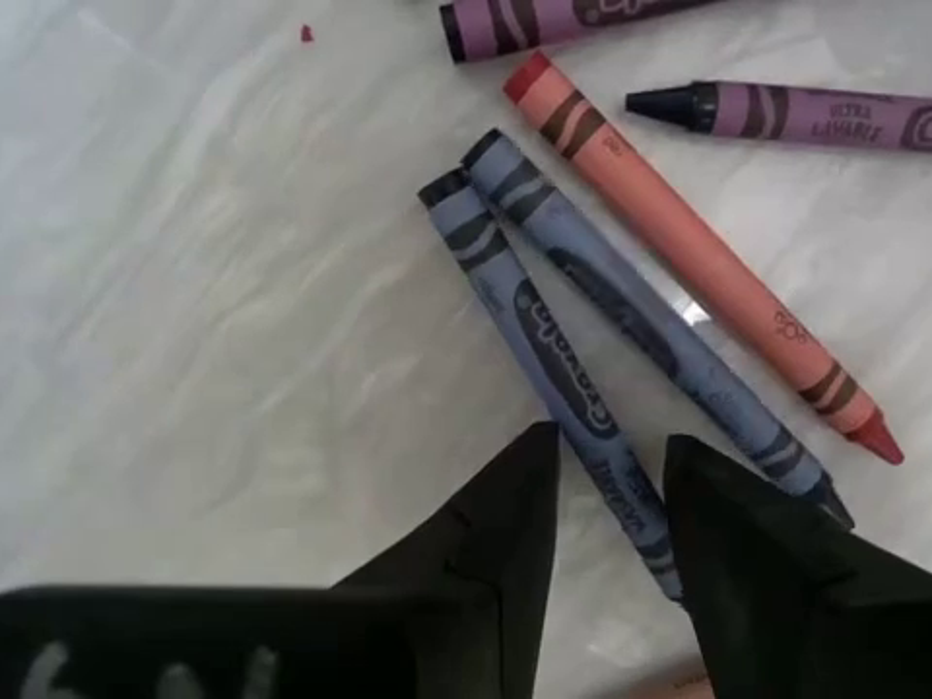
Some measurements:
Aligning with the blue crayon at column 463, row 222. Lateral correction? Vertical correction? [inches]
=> left 0.9 and up 1.6
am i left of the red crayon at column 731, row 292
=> Yes.
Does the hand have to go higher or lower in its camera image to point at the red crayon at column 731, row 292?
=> up
